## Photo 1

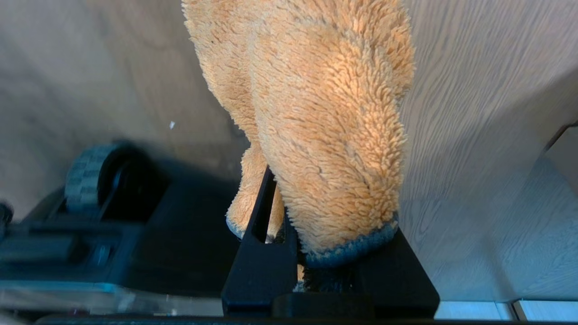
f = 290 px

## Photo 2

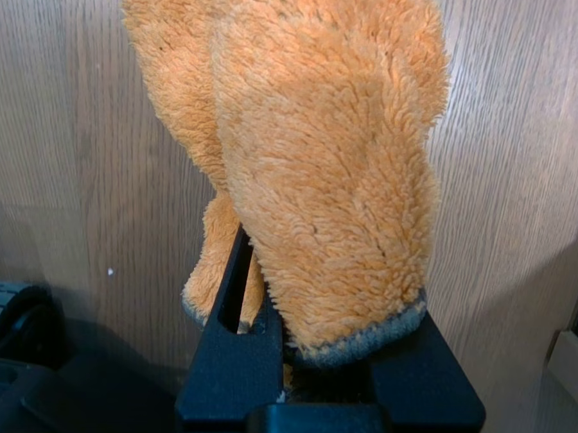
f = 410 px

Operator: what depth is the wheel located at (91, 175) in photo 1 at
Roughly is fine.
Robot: ~41cm
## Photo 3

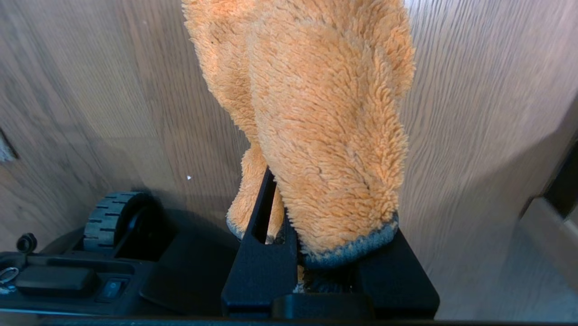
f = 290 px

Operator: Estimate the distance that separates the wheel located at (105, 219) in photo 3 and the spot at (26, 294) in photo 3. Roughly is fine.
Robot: ~13cm
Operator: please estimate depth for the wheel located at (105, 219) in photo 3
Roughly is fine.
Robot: ~45cm
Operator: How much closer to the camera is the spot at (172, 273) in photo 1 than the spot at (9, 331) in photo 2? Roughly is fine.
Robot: 10cm
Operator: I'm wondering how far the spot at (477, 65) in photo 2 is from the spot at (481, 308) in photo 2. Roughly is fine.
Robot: ~30cm
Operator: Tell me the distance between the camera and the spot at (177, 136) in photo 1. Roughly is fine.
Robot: ~48cm
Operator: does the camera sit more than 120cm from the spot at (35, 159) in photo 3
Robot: no
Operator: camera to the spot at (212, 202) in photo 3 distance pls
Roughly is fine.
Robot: ~54cm
